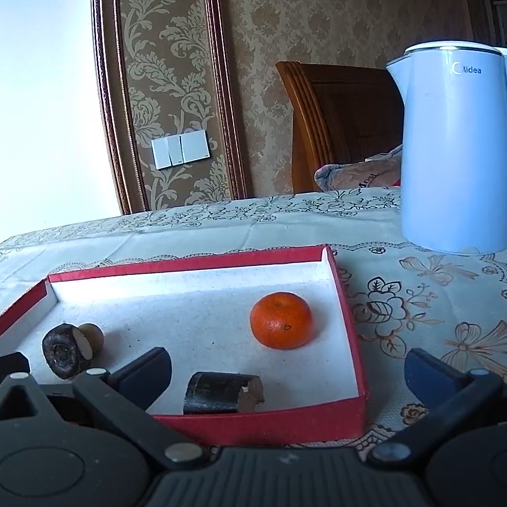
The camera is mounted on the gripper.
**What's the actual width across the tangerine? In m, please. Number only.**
0.045

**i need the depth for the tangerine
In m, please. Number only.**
0.236

